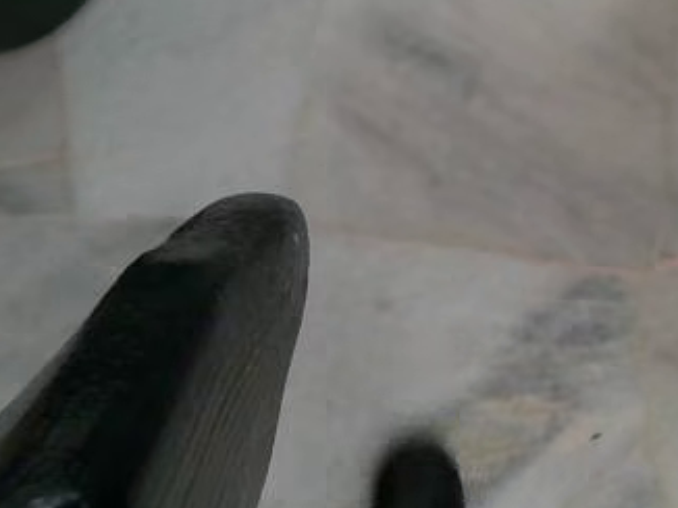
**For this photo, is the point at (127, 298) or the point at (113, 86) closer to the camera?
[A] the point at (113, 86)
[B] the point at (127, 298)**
B

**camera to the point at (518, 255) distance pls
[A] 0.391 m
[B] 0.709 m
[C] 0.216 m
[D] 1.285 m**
B

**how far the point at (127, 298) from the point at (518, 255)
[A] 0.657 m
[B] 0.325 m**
A

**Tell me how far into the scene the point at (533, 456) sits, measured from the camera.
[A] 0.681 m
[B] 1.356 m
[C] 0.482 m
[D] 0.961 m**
A

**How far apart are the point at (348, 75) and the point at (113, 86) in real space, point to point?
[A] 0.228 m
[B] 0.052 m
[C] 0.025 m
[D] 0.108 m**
A

